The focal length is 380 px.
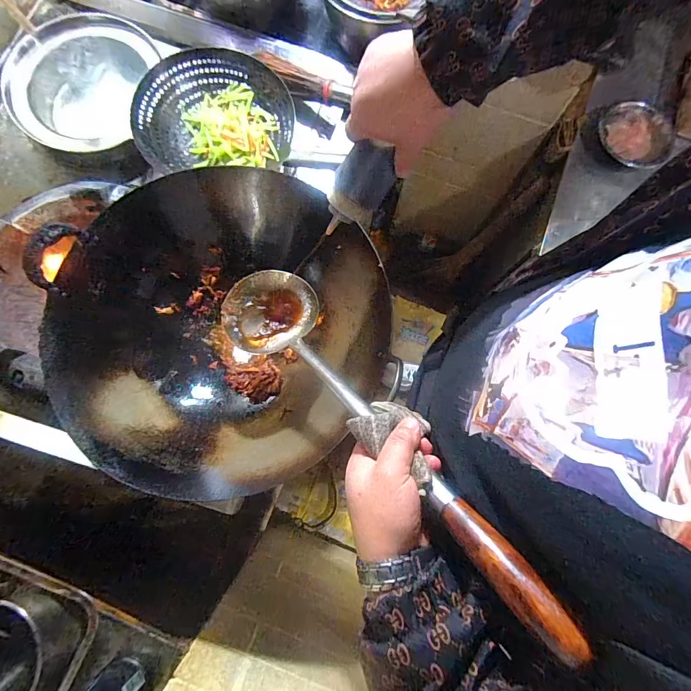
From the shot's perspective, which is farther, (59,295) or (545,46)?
(59,295)

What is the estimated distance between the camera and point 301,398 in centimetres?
59.5

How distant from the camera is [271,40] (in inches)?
32.24

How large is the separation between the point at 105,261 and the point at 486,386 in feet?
1.880

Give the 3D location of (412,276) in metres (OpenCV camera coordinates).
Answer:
(0.254, -0.260, 1.442)

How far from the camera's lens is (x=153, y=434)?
1.798 feet

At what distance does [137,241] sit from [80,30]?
0.569 m

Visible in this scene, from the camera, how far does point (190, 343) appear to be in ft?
2.133

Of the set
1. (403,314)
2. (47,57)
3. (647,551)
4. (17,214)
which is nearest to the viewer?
(647,551)

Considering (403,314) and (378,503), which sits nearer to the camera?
(378,503)

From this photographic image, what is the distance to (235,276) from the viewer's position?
26.52 inches

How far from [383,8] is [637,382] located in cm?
96.4

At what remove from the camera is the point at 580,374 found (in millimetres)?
229

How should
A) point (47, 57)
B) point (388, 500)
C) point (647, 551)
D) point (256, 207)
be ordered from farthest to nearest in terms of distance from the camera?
point (47, 57) → point (256, 207) → point (388, 500) → point (647, 551)

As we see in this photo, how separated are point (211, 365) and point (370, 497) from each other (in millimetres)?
444

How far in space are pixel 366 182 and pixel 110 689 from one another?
670 mm

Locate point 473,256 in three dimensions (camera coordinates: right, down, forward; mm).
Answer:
(440, -303, 1310)

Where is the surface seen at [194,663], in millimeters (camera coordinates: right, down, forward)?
(-199, 419, 504)

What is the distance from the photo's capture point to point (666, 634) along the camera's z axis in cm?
16.3

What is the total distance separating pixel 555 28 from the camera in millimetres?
273

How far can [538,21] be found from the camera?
264 mm

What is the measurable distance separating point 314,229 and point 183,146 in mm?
357

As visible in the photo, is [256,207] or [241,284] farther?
[256,207]
